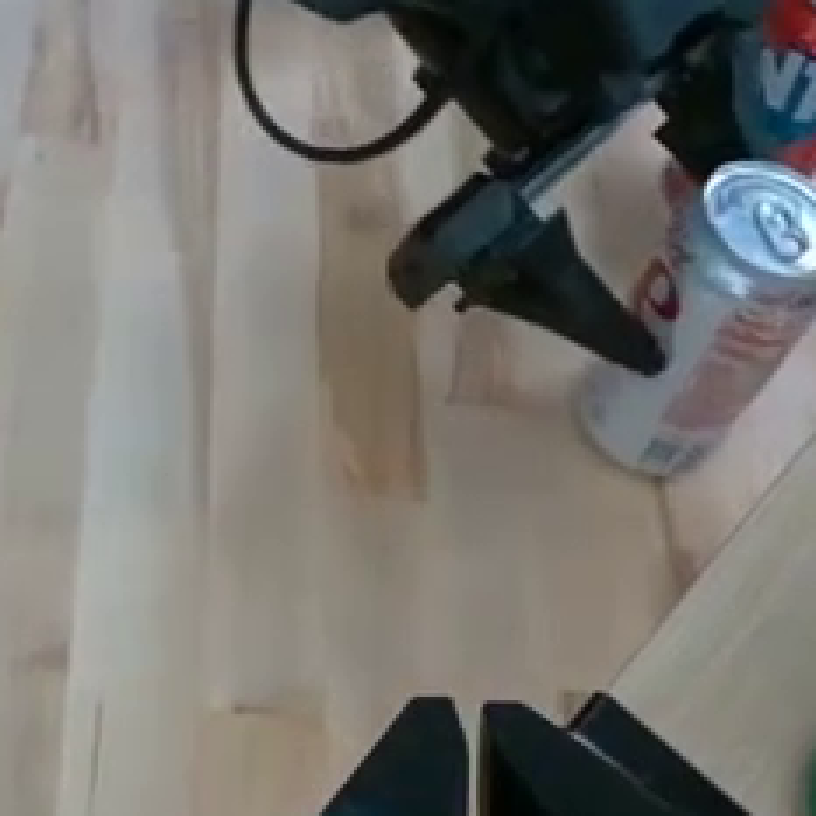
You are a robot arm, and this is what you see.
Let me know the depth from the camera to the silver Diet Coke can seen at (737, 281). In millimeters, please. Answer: Looks like 384 mm.
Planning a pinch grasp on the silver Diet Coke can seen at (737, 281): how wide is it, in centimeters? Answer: Roughly 6.1 cm.
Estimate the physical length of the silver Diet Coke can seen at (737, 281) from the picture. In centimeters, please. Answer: Looks like 12.3 cm.
